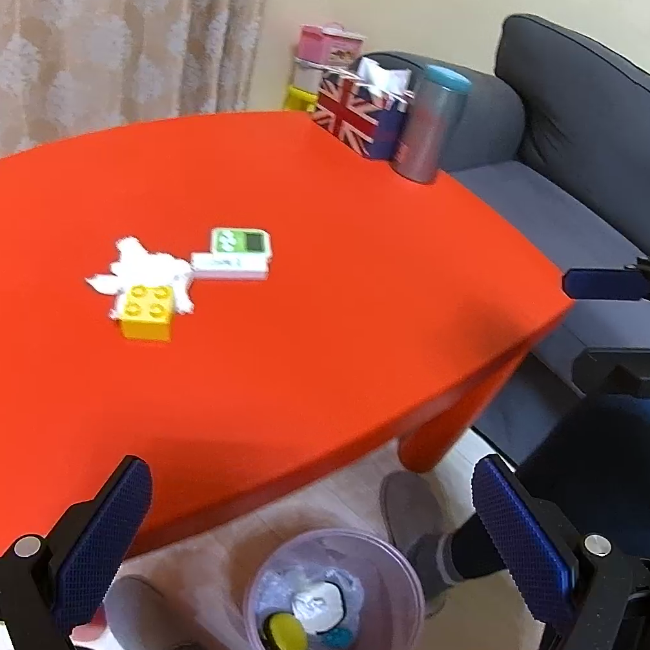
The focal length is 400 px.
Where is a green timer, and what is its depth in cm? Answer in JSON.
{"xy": [227, 240], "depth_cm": 31.2}
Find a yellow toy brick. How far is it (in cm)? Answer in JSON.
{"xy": [144, 319], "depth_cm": 23.0}
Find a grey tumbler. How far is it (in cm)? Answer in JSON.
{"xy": [438, 106], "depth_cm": 40.1}
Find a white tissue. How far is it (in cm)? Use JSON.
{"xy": [137, 266], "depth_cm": 25.8}
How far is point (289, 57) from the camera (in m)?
1.264
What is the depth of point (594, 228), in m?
0.699
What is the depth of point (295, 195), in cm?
39.3
